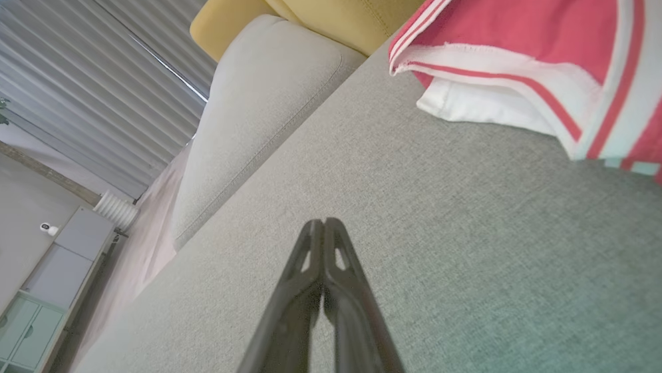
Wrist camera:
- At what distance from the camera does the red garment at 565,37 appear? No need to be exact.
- Roughly 144 millimeters.
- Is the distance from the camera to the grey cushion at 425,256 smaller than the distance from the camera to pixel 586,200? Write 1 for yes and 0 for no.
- 0
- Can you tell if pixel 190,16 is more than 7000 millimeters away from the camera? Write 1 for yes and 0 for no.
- 0
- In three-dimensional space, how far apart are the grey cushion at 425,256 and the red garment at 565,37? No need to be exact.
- Roughly 114 millimeters.
